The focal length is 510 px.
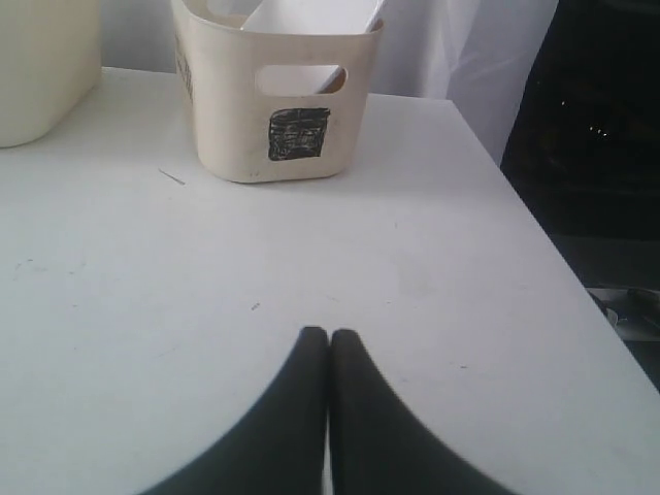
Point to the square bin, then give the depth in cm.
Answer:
(238, 114), 43.3 cm

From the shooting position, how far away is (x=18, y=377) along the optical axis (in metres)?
0.297

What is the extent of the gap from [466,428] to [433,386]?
0.103 feet

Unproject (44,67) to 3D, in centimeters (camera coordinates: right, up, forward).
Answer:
(-26.4, 14.6, 47.8)

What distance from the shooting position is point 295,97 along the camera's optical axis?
1.398 feet

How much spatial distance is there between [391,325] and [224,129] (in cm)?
22.5

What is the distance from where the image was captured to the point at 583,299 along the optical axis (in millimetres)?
404

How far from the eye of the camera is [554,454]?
291 millimetres

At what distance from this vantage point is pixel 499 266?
0.428 metres

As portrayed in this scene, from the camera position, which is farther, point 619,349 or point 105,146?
point 105,146

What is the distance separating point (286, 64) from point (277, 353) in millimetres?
222

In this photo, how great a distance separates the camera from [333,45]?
0.404 metres

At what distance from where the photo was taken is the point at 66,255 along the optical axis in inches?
15.18

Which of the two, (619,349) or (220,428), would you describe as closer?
(220,428)

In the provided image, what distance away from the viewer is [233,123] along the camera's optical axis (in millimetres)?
440

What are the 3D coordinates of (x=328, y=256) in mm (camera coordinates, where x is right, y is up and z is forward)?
(0, -26, 416)

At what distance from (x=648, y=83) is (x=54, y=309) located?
1.765 m

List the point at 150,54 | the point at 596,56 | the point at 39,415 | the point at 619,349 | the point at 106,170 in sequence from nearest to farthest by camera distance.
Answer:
the point at 39,415 < the point at 619,349 < the point at 106,170 < the point at 150,54 < the point at 596,56
